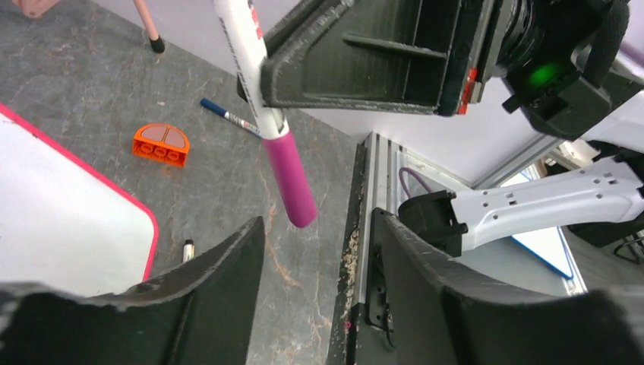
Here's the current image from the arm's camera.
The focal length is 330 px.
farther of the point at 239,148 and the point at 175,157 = point at 239,148
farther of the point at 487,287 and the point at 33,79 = point at 33,79
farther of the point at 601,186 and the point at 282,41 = point at 601,186
